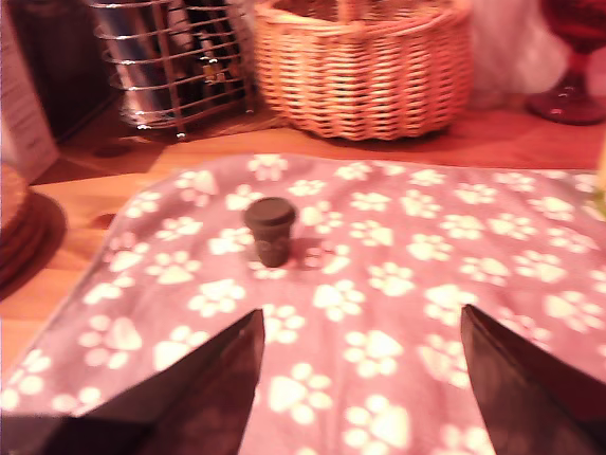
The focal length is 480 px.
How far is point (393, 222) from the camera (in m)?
0.371
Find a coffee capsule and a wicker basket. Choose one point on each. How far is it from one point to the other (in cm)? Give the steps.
Coffee capsule: pixel (270, 229), depth: about 30.2 cm
Wicker basket: pixel (365, 58), depth: about 41.7 cm
Offset across the image: about 16.0 cm
Depth offset = 41.7 - 30.2 = 11.5 cm
Distance = sqrt(offset across the image^2 + depth offset^2) = sqrt(16.0^2 + 11.5^2) = 19.7 cm
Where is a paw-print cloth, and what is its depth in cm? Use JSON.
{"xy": [423, 276], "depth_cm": 32.1}
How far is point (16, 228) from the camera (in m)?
0.331
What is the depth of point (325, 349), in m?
0.269
